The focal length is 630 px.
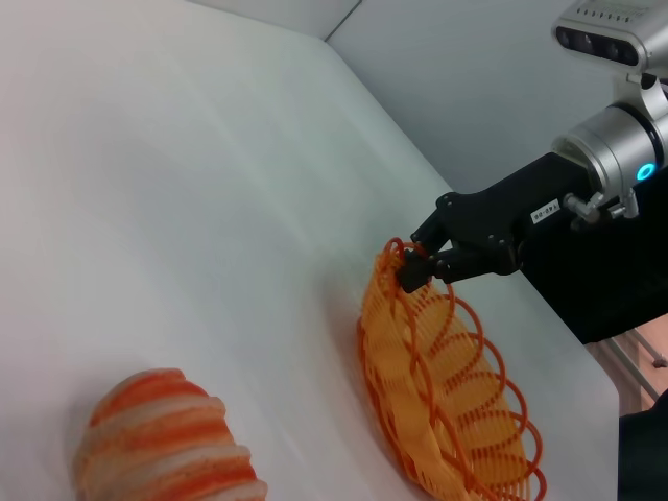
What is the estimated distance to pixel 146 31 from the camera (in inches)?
19.30

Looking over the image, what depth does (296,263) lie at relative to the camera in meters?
0.427

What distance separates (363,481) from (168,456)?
0.497 ft

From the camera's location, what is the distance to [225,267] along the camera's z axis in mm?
367

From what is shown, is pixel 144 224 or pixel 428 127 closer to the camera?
pixel 144 224

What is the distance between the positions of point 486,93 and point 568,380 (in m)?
0.368

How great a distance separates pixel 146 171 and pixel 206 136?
88 mm

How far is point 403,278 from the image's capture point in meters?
0.406

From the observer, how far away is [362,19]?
84.6cm

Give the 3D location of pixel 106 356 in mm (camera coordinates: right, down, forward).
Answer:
(-92, 43, 268)

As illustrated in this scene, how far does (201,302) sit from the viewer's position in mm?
333

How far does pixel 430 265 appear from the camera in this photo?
0.402 m

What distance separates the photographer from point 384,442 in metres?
0.369

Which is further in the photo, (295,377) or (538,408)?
(538,408)

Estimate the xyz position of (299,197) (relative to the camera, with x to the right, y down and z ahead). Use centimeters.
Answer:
(-2.2, -4.3, 49.3)

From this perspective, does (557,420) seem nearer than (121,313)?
No

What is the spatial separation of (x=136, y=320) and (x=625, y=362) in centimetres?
337.5
